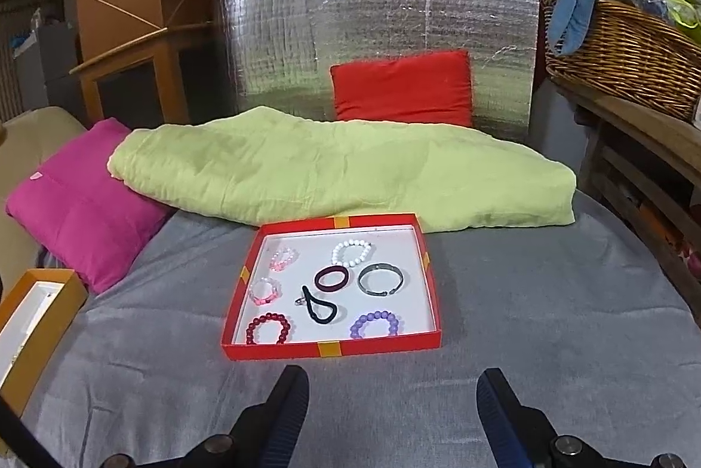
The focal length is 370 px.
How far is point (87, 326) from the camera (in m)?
0.459
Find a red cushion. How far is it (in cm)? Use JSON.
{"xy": [418, 88], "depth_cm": 95.3}
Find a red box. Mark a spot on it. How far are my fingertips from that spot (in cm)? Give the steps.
Where the fingertips would meet: pixel (392, 377), depth ~ 12.9 cm
Red box: pixel (384, 223), depth ~ 61.8 cm
Forward = object depth - fingertip depth = 61.8 - 12.9 = 48.9 cm
Right of the fingertips ~ -0.9 cm
Down from the fingertips ~ -12.5 cm
Straight-line distance = sqrt(forward**2 + right**2 + down**2) = sqrt(48.9**2 + (-0.9)**2 + (-12.5)**2) = 50.5 cm
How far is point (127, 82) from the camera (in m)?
0.813
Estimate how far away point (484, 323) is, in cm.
45.8
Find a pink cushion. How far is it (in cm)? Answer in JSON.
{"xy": [109, 242], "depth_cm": 54.3}
